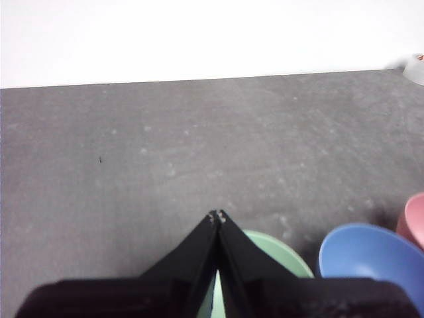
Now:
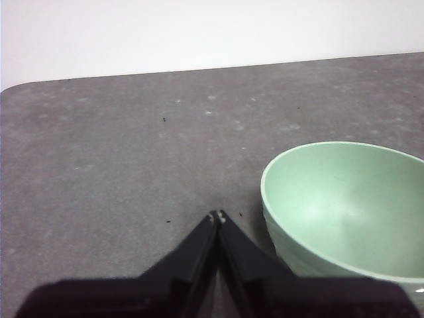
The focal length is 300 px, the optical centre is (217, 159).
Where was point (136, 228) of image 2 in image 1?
hidden
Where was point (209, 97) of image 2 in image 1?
[145, 128]
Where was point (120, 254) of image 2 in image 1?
out of view
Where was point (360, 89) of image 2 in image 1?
[278, 124]
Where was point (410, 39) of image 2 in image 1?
[330, 60]
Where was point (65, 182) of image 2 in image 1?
[8, 248]
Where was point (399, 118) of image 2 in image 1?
[302, 164]
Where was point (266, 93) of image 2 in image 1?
[198, 124]
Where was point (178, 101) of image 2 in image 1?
[114, 132]
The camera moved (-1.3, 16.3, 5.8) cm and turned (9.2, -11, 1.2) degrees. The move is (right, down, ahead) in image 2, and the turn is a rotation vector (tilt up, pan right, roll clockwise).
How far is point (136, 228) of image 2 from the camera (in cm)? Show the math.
In image 1: hidden, so can't triangulate
Depth by eye ≈ 29.7 cm
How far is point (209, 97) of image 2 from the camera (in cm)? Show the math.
In image 1: (145, 128)
Lens distortion: small
Corrected for the turn = (145, 128) rotated by (-9.2, 11, -1.2) degrees = (204, 177)
Parallax in y = 177 - 97 = 80 px
Pixels from centre = 177 - 159 = 18 px
Depth = (focal length × move down - pixels from centre × move ahead) / parallax = (300 × 16.3 - 18 × 5.8) / 80 = (4890 - 104.4) / 80 = 4785.6 / 80 = 59.8 cm
